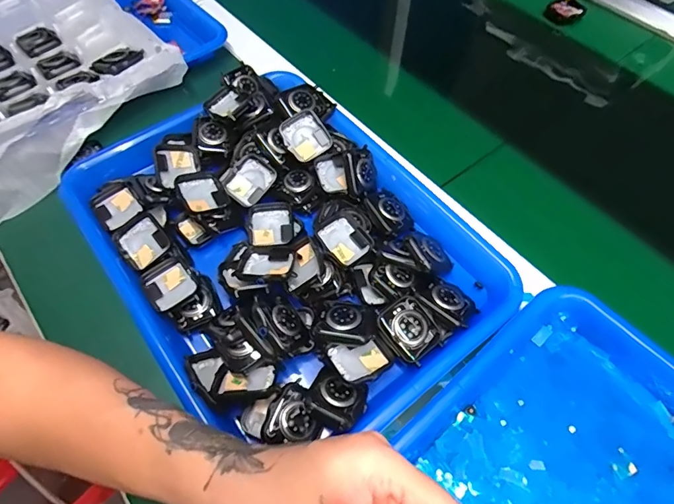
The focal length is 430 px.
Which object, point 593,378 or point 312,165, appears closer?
point 593,378

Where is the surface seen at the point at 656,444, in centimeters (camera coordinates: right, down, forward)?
(21.4, 12.9, 28.8)

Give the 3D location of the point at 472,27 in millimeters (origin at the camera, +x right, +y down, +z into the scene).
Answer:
(294, -490, 936)

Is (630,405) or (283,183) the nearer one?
(630,405)

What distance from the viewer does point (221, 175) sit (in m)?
0.393

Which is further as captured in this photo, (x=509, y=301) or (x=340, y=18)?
(x=340, y=18)

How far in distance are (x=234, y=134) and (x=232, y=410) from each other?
240 mm

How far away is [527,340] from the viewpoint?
32.3 cm

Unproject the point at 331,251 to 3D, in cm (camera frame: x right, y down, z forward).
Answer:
(-0.4, -0.1, 33.7)

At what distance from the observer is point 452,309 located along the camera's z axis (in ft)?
1.046

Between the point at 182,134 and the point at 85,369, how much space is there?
0.232 m

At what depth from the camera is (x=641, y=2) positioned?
591 mm

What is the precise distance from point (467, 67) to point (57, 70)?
87.3cm

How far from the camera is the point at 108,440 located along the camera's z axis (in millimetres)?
228

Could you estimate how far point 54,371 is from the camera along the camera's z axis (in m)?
0.262

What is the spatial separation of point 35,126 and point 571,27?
61.3 cm

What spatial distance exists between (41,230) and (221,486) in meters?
0.326

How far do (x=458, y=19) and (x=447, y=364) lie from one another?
0.869 m

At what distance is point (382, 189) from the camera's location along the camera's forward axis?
0.384 meters

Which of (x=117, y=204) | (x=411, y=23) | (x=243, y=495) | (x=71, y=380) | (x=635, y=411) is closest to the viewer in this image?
(x=243, y=495)

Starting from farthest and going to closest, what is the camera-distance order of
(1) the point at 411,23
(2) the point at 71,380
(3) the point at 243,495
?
(1) the point at 411,23, (2) the point at 71,380, (3) the point at 243,495

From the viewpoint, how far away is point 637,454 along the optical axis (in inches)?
11.17

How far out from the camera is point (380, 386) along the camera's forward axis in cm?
31.2
